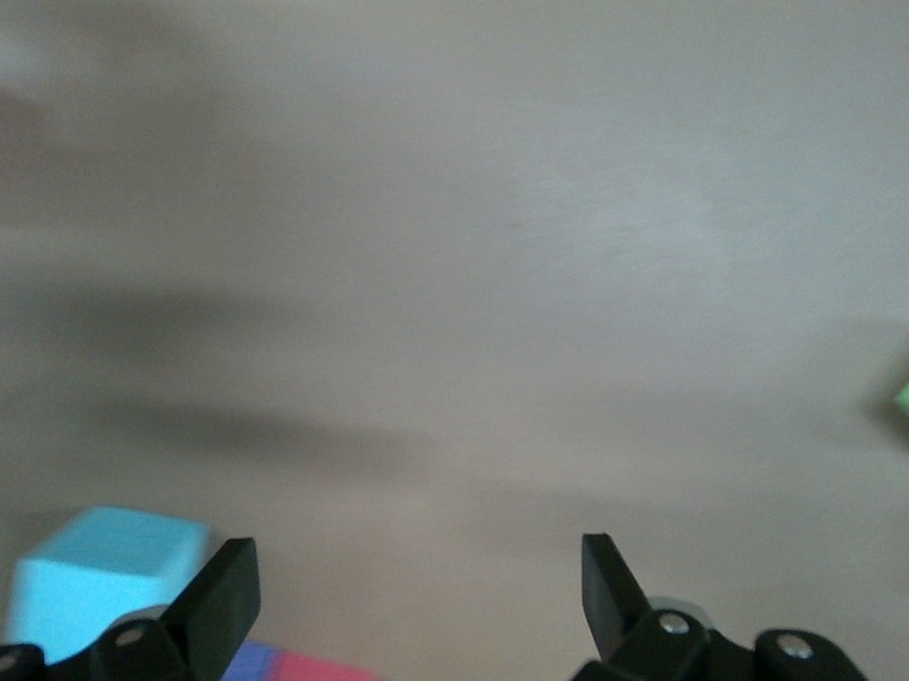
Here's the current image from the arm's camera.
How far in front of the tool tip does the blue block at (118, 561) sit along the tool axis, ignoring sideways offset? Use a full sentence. Along where the gripper points, the separation between its tips and the blue block at (118, 561) is 10.3 cm.
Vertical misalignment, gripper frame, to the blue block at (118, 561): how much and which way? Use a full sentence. Seen from the wrist camera, the blue block at (118, 561) sits off the gripper axis vertically, at 6.2 cm down.
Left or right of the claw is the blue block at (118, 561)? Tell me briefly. The blue block at (118, 561) lies to the gripper's left.
